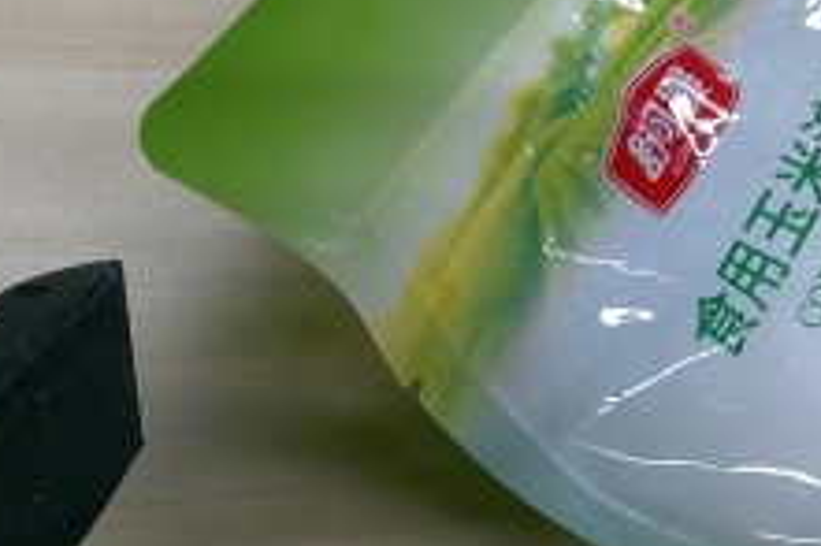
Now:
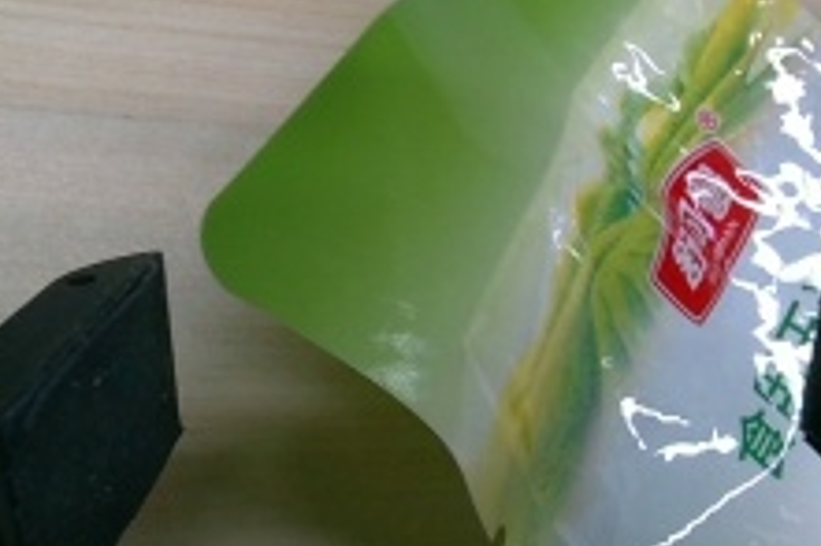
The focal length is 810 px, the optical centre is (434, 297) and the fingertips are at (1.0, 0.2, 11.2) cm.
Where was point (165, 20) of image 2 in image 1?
out of view
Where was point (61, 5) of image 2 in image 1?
out of view
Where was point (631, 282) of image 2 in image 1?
[581, 174]
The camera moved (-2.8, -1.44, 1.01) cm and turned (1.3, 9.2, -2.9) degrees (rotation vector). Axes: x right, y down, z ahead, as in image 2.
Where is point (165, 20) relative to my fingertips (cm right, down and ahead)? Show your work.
Same point in image 1: out of view, so can't triangulate
Estimated depth ≈ 14.5 cm
Right of the camera = (x - centre x) * depth / focal length = (165 - 434) * 14.5 / 810 = -4.8 cm
Down from the camera = (y - centre y) * depth / focal length = (20 - 297) * 14.5 / 810 = -5.0 cm
From the fingertips = (right, down, depth) - fingertips = (-4.8, -5.0, 14.5) - (1.0, 0.2, 11.2) = (-5.8, -5.2, 3.3) cm
If I closed now, would that point be between the fingertips? no
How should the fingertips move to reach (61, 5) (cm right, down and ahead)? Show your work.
Same point in image 1: out of view, so can't triangulate
Estimated depth ≈ 13.9 cm
Right of the camera = (x - centre x) * depth / focal length = (61 - 434) * 13.9 / 810 = -6.4 cm
Down from the camera = (y - centre y) * depth / focal length = (5 - 297) * 13.9 / 810 = -5.0 cm
From the fingertips = (right, down, depth) - fingertips = (-6.4, -5.0, 13.9) - (1.0, 0.2, 11.2) = (-7.4, -5.2, 2.7) cm
If I closed now, would that point be between the fingertips? no
